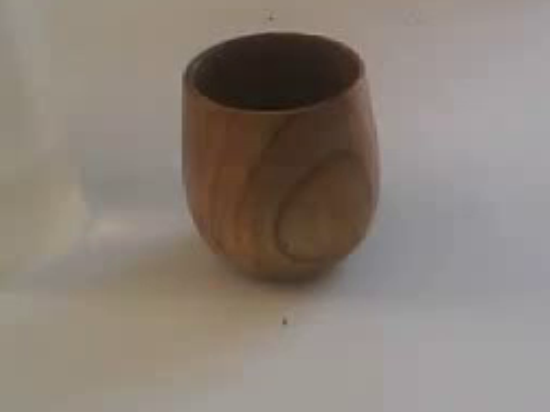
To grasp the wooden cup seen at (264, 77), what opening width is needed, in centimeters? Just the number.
7.9
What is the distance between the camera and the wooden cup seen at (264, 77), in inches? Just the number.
17.9
